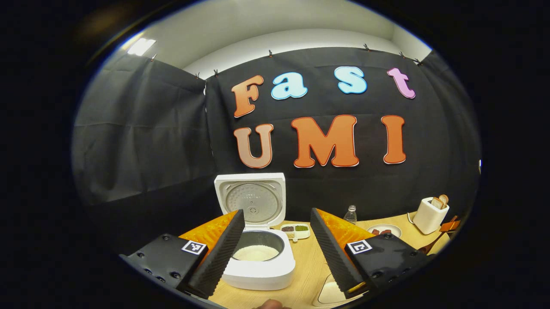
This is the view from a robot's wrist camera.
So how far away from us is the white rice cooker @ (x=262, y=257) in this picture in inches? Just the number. 14.4
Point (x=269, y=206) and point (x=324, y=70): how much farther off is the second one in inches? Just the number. 7.6
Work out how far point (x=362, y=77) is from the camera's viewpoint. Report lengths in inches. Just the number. 21.6
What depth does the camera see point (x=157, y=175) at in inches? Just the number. 21.0
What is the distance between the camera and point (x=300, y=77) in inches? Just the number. 28.7
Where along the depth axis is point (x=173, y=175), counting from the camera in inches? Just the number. 25.6
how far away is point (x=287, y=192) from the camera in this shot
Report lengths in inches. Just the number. 32.1
